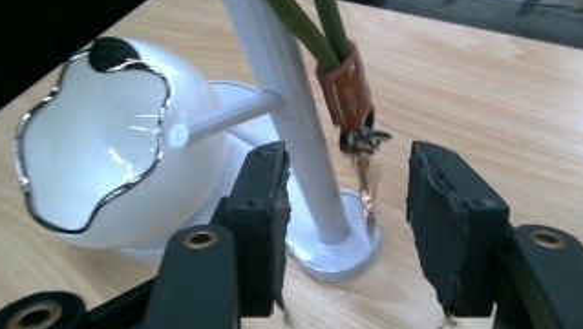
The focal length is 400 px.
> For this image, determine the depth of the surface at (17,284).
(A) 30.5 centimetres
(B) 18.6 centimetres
A
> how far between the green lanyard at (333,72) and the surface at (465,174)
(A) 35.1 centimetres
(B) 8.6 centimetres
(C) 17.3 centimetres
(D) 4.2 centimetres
B
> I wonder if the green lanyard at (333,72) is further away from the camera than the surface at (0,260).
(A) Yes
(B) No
B
